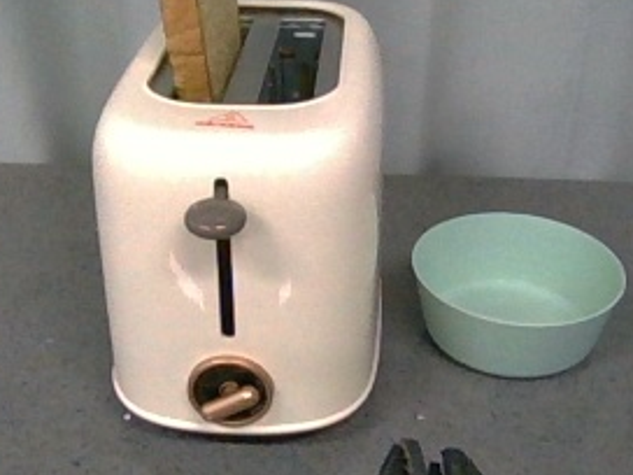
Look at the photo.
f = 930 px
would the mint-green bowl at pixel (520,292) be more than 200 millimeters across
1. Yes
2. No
2.
